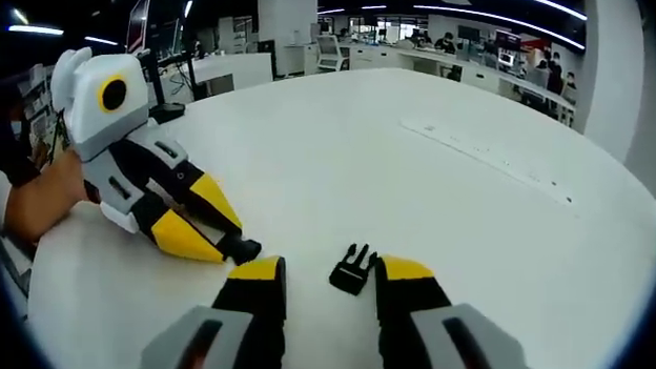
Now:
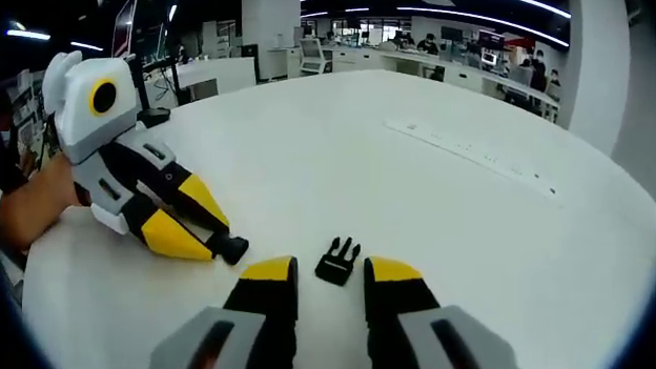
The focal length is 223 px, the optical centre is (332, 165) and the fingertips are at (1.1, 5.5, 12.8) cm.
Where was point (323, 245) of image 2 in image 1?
[338, 251]
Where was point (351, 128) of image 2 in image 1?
[371, 128]
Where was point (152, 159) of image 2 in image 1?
[164, 157]
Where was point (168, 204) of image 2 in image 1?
[180, 203]
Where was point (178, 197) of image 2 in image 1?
[189, 197]
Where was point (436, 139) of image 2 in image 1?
[454, 141]
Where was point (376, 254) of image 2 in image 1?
[390, 253]
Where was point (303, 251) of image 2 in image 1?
[318, 257]
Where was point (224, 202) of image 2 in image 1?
[237, 202]
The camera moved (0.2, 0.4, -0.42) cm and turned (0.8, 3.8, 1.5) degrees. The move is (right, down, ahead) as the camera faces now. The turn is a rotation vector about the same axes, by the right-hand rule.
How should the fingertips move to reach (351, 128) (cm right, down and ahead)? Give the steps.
In image 1: (371, 128)
Lens distortion: small
Without the rotation = (371, 128) rotated by (-0.8, -3.8, -1.5) degrees = (355, 131)
Shift in x = 355 − 351 = 4 px, too small to triangulate
Estimated depth ≈ 30.4 cm
Right of the camera = (x − centre x) × depth / focal length = (351 − 332) × 30.4 / 223 = 2.6 cm
Down from the camera = (y − centre y) × depth / focal length = (128 − 165) × 30.4 / 223 = -5.0 cm
Offset = (right, down, depth) − fingertips = (2.6, -5.0, 30.4) − (1.1, 5.5, 12.8) = (1.5, -10.5, 17.6) cm
Would closing now pinch that exact spot? no
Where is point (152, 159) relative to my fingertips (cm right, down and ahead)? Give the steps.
In image 1: (164, 157)
Lens distortion: too large to triangulate
Estimated depth ≈ 13.5 cm
Right of the camera ≈ -14.3 cm
Down from the camera ≈ -0.5 cm
Offset = (right, down, depth) − fingertips = (-14.3, -0.5, 13.5) − (1.1, 5.5, 12.8) = (-15.4, -6.0, 0.7) cm
Would closing now pinch that exact spot? no
